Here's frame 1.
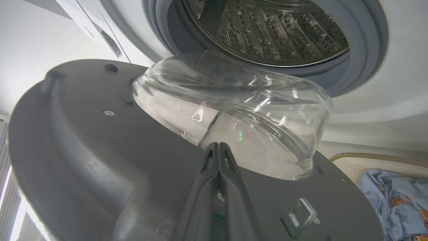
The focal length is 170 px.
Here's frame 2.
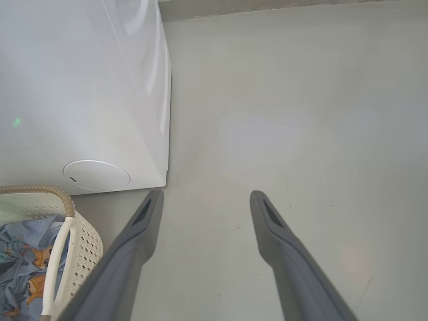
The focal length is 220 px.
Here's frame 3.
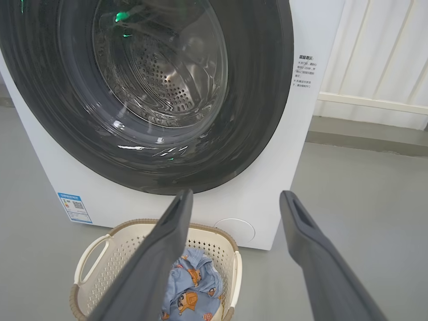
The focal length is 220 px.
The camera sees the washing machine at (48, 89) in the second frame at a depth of 0.216m.
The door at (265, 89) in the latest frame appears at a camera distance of 0.316m.
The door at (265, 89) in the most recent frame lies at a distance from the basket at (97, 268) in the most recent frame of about 0.439m.
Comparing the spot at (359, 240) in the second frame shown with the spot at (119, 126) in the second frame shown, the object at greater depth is the spot at (359, 240) in the second frame shown.
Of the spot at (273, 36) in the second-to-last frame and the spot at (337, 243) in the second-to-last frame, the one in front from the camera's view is the spot at (337, 243) in the second-to-last frame.
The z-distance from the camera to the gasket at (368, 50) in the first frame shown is 0.145m.
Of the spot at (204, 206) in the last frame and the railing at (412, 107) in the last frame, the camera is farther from the railing at (412, 107) in the last frame.
